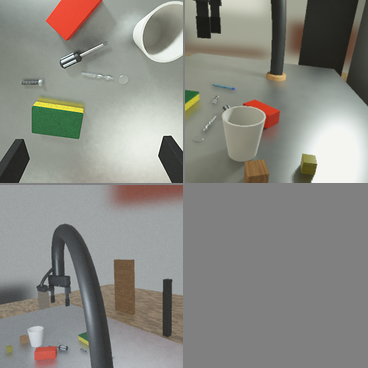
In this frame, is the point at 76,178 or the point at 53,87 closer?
the point at 53,87

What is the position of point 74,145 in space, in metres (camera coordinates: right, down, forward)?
(-0.045, 0.147, 0.370)

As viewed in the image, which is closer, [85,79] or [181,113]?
[85,79]

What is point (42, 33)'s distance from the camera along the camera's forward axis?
258mm

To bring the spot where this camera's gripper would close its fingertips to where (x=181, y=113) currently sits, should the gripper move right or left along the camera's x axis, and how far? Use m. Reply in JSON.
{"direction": "right", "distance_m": 0.214}

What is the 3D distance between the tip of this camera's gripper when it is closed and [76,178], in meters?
0.395

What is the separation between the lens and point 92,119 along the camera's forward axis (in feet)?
1.098

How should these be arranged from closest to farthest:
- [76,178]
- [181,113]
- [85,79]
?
1. [85,79]
2. [181,113]
3. [76,178]

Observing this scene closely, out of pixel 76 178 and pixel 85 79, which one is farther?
pixel 76 178

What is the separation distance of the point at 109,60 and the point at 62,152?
27.9cm

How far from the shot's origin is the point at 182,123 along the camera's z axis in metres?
0.339

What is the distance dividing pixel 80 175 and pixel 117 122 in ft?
0.723

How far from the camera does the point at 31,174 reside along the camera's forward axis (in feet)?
1.368

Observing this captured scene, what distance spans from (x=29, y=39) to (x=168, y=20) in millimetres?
246

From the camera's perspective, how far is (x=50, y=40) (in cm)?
26.3

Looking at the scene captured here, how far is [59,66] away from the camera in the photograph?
0.929 feet

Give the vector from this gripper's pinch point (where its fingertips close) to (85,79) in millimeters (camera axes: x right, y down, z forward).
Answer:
(-15, -69, 189)

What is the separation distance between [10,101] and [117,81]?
0.807ft

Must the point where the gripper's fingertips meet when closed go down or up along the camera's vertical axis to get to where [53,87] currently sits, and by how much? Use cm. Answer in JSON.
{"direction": "up", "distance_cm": 5.3}

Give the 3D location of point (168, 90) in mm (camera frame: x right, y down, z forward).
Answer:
(171, -3, 303)

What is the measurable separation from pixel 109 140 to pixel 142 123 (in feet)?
0.313

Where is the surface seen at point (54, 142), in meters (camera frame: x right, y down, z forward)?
(-0.098, 0.135, 0.365)

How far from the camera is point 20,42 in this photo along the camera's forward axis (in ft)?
0.868

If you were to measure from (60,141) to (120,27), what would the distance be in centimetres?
30.7

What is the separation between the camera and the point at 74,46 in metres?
0.267

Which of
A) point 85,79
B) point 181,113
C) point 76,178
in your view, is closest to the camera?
point 85,79

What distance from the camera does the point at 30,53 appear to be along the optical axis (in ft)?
0.896
